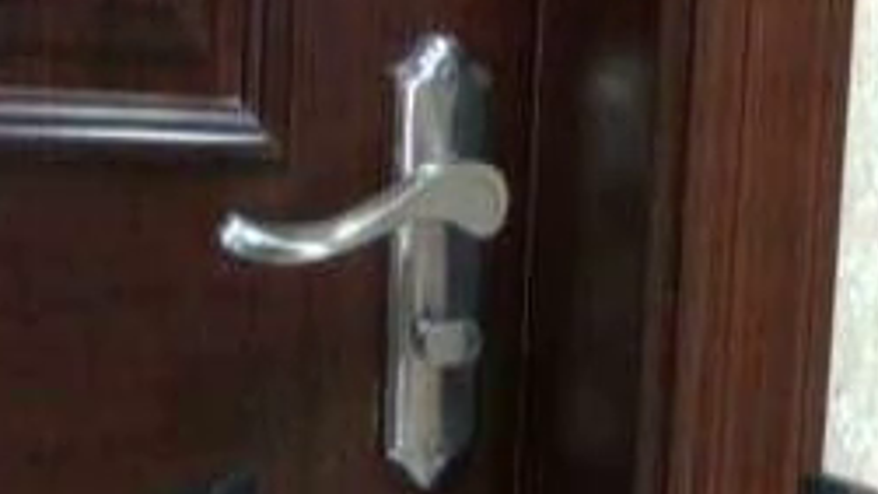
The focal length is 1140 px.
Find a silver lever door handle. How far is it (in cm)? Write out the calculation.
Position in the image: (452, 194)
Endpoints: (220, 238), (504, 194)
Apparent span = sqrt((504 - 220)^2 + (238 - 194)^2) = 287 px
Real span ≈ 11.6 cm
Depth = focal length * real span / apparent span = 1140 * 11.6 / 287 = 46.1 cm
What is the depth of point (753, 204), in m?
0.434
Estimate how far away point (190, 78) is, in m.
0.461
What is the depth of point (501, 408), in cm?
51.2
